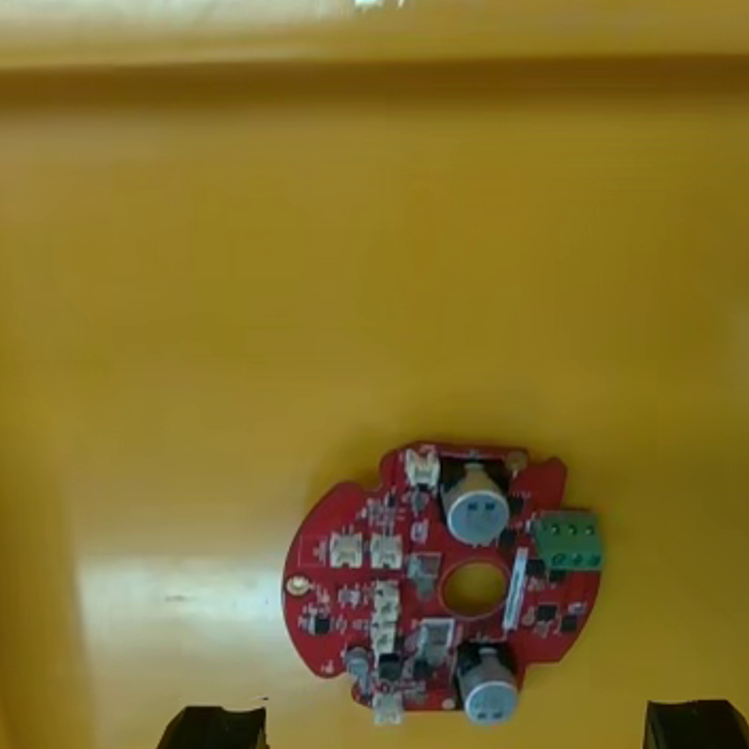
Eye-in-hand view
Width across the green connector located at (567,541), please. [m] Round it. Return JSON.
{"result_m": 0.02}

